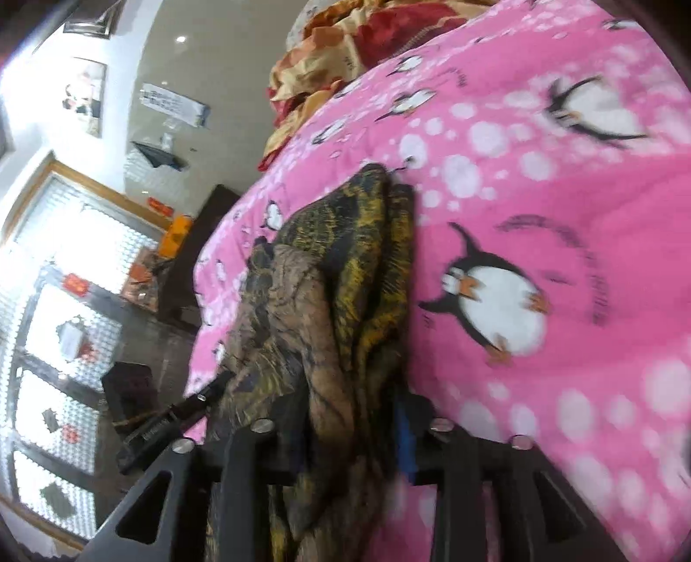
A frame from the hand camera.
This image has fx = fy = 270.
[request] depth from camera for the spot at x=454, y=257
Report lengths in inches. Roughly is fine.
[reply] The camera is 4in from the spot at x=454, y=257.
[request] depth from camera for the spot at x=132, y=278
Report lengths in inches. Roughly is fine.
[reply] The camera is 61in from the spot at x=132, y=278.
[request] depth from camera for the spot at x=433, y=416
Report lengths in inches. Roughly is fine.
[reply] The camera is 3in from the spot at x=433, y=416.
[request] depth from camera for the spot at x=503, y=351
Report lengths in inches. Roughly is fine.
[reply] The camera is 3in from the spot at x=503, y=351.
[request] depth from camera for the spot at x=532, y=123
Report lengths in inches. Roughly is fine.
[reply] The camera is 3in from the spot at x=532, y=123.
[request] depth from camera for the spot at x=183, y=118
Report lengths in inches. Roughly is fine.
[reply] The camera is 42in from the spot at x=183, y=118.
